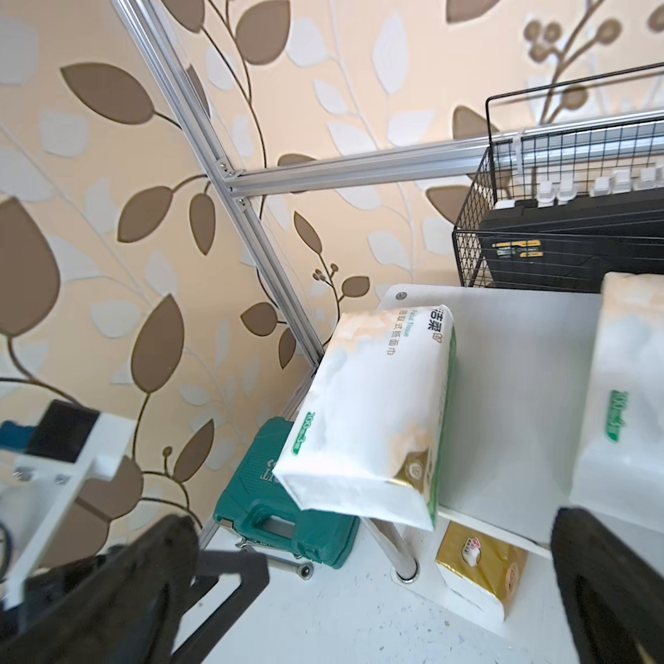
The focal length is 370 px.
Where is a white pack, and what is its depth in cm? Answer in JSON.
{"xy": [359, 455], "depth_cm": 19.7}
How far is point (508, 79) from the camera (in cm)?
38.9
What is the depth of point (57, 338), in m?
0.497
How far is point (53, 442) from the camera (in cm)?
20.5
